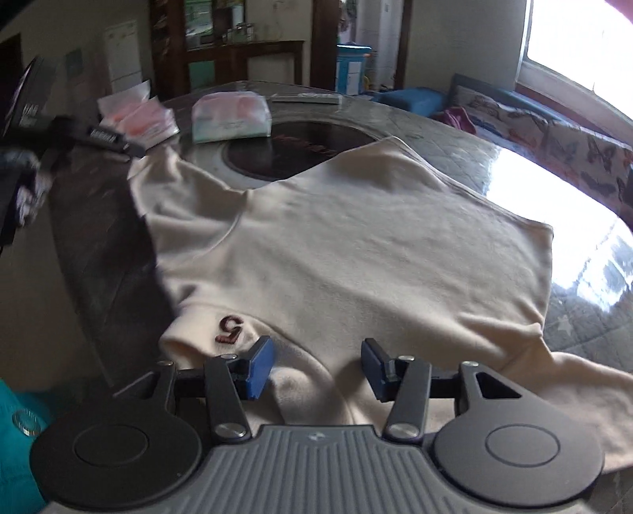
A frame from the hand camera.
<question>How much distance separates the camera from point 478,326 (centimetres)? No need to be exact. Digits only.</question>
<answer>18</answer>
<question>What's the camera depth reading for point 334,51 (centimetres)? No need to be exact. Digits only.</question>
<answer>207</answer>
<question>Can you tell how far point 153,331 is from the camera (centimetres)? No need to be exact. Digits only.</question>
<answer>18</answer>
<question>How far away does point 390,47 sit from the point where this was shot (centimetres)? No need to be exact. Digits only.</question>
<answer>333</answer>
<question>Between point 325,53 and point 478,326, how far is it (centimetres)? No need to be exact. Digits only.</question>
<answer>271</answer>
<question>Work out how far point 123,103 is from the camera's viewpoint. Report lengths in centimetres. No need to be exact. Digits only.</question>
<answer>42</answer>
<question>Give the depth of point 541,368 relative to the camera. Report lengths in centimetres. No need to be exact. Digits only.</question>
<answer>14</answer>
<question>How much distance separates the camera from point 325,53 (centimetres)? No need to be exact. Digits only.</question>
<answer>204</answer>
